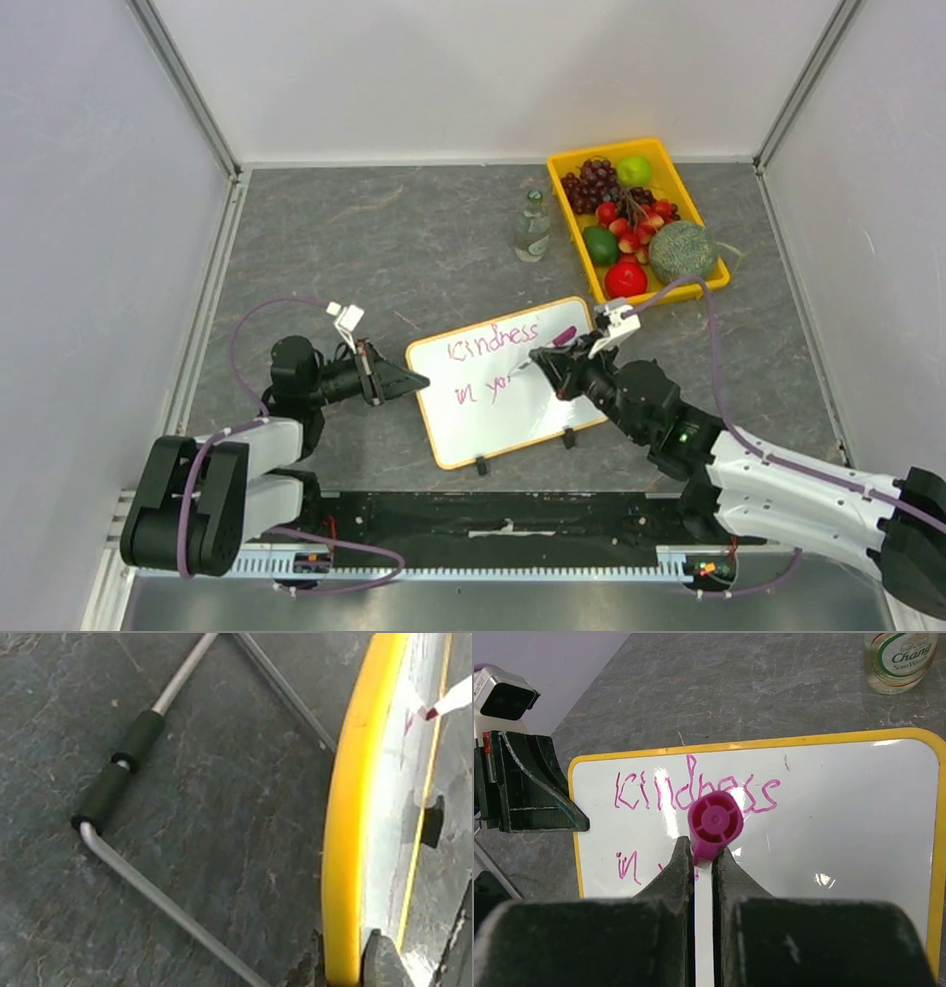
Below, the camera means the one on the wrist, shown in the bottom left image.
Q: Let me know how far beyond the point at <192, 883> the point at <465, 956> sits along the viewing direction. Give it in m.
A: 0.156 metres.
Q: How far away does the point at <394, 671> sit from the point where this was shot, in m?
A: 0.108 metres.
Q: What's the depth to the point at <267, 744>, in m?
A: 0.325 metres.
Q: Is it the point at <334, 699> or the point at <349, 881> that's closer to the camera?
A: The point at <349, 881>.
